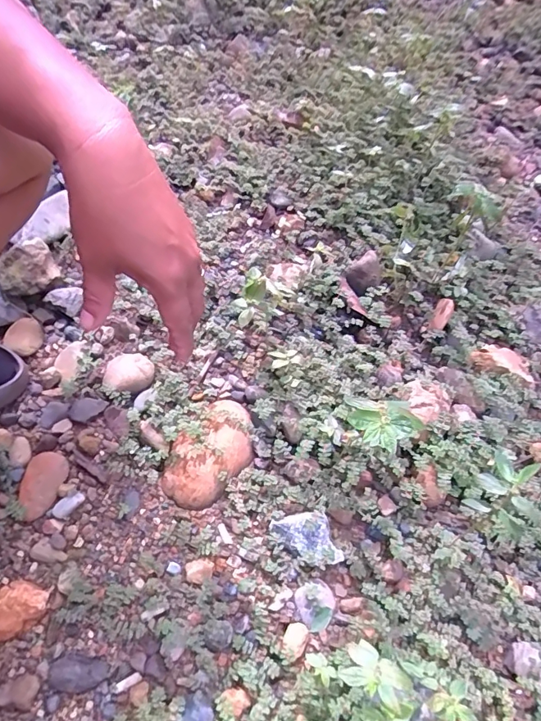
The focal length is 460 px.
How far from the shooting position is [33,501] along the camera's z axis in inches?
19.10

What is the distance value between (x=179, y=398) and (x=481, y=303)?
17.56 inches

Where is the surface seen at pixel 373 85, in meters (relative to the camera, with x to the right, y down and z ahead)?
(0.192, -0.514, 0.855)

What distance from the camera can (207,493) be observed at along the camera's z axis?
500mm

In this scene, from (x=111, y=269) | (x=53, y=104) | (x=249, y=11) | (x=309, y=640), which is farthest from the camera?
(x=249, y=11)

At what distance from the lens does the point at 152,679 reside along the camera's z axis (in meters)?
0.413

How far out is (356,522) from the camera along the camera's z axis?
50.2 cm

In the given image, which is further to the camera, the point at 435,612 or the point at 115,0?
the point at 115,0

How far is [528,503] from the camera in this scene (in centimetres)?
51.0

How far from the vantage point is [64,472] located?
0.511m

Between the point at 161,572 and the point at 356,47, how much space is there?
108.5cm

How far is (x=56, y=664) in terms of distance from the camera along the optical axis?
16.17 inches

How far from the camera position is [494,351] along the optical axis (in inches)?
23.96

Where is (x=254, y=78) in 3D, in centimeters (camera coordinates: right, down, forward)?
(-3.2, -56.6, 91.6)

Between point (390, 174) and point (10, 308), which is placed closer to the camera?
point (10, 308)

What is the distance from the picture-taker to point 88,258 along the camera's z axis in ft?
0.929

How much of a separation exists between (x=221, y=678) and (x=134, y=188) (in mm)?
420

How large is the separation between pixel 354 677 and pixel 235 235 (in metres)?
0.587

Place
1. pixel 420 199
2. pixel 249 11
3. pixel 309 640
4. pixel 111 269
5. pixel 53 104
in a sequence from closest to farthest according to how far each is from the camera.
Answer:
pixel 53 104 → pixel 111 269 → pixel 309 640 → pixel 420 199 → pixel 249 11

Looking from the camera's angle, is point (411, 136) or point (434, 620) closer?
point (434, 620)

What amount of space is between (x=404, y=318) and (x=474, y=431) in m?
0.188

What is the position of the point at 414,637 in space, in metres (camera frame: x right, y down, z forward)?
(0.138, 0.266, 0.438)

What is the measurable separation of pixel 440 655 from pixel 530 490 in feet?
0.699
